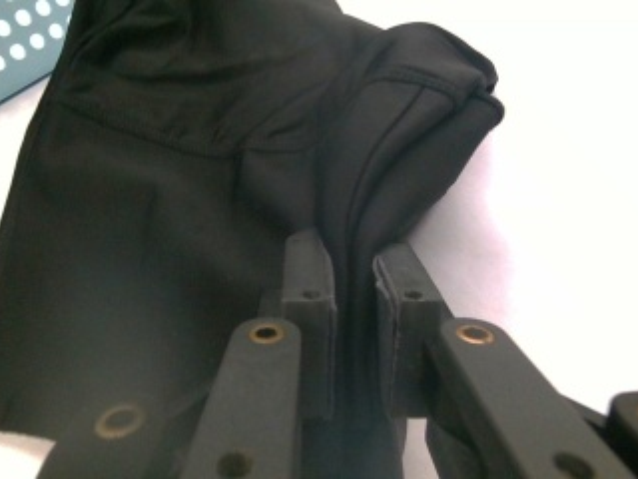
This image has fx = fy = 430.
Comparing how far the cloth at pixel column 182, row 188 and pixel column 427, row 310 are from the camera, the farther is the cloth at pixel column 182, row 188.
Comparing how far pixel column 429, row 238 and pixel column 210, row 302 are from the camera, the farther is pixel column 429, row 238.
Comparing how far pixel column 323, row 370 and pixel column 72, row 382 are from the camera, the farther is pixel column 72, row 382.
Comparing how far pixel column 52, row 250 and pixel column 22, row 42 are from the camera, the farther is pixel column 22, row 42.
